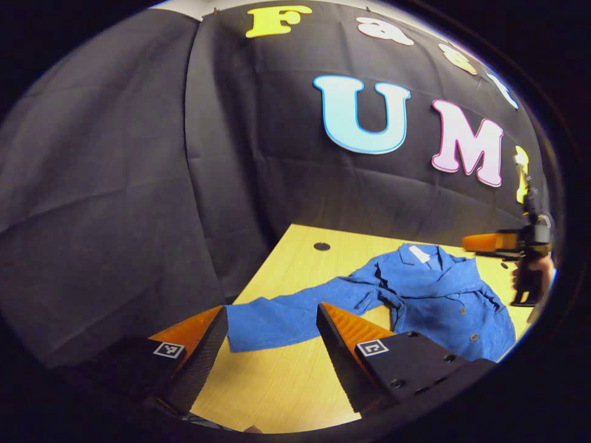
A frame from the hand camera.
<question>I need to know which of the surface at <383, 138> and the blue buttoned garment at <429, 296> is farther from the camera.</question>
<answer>surface at <383, 138></answer>
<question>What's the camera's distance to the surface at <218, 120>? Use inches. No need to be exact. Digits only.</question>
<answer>23</answer>
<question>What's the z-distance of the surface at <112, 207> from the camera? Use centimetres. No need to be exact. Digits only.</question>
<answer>37</answer>
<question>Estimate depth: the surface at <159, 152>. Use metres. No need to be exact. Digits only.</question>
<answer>0.48</answer>
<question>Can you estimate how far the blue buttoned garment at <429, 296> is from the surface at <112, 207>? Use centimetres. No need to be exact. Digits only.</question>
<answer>89</answer>
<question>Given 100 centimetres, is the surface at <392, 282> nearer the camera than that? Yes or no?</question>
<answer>Yes.</answer>
